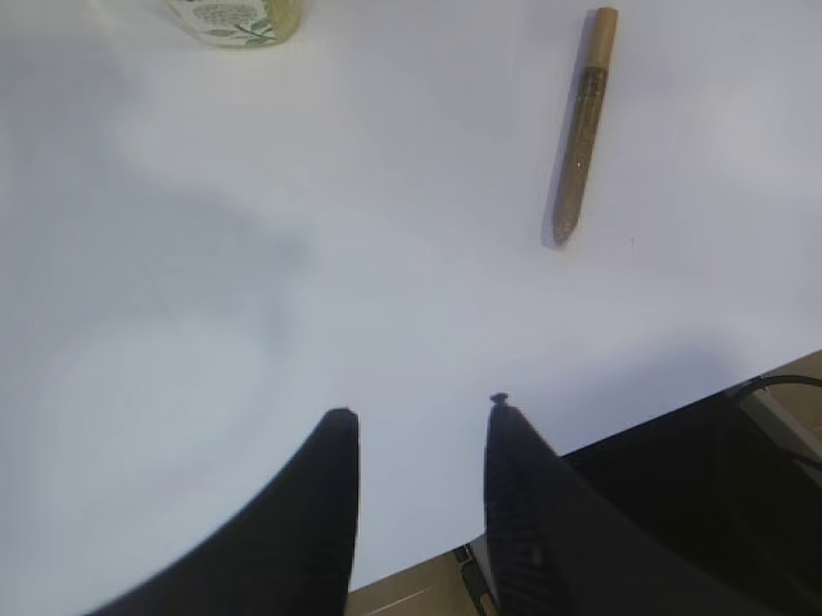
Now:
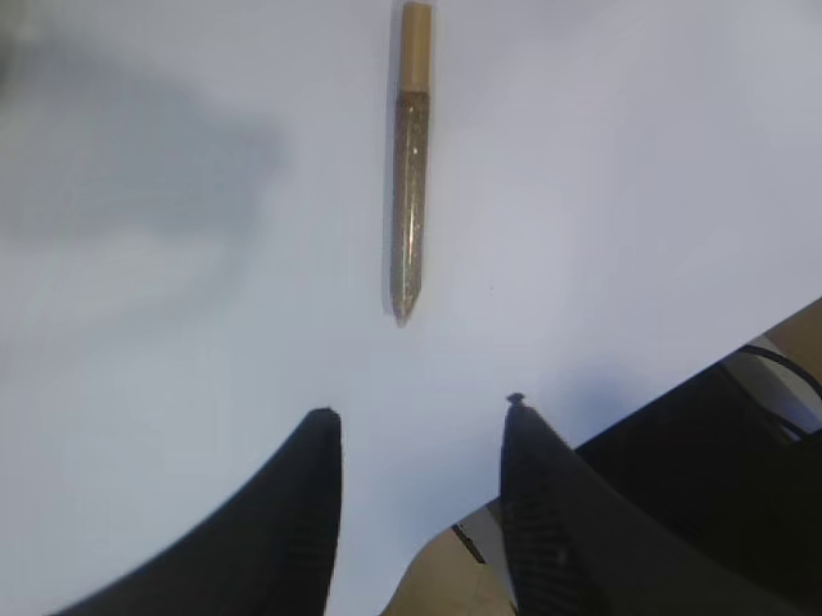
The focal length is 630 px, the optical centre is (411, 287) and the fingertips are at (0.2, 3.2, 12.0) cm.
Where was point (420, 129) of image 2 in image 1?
[597, 97]
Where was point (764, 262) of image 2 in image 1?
out of view
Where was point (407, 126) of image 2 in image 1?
[588, 92]
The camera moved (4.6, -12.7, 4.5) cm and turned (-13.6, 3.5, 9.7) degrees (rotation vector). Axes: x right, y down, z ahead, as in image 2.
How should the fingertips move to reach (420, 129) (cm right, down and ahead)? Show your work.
Same point in image 1: (597, 97)
Lens distortion: small
With the camera's turn undone = (597, 97) rotated by (13.6, -3.5, -9.7) degrees = (523, -107)
Parallax in y = -107 - 129 = -236 px
Pixels from centre = -107 - 287 = -394 px
Depth = (focal length × move down - pixels from centre × move ahead) / parallax = (630 × (-12.7) - (-394) × 4.5) / (-236) = (-8001 - (-1773)) / (-236) = -6228 / (-236) = 26.4 cm
Right of the camera = (x - centre x) × depth / focal length = (420 - 411) × 26.4 / 630 = 0.4 cm
Down from the camera = (y - centre y) × depth / focal length = (129 - 287) × 26.4 / 630 = -6.6 cm
From the fingertips = (right, down, depth) - fingertips = (0.4, -6.6, 26.4) - (0.2, 3.2, 12.0) = (0.2, -9.8, 14.4) cm
Between the fingers? no
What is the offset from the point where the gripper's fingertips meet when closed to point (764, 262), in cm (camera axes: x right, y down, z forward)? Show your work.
Same point in image 1: out of view, so can't triangulate
Estimated depth ≈ 30.8 cm
Right of the camera ≈ 17.1 cm
Down from the camera ≈ -1.2 cm
From the fingertips = (right, down, depth) - fingertips = (17.1, -1.2, 30.8) - (0.2, 3.2, 12.0) = (16.9, -4.4, 18.8) cm
Between the fingers? no
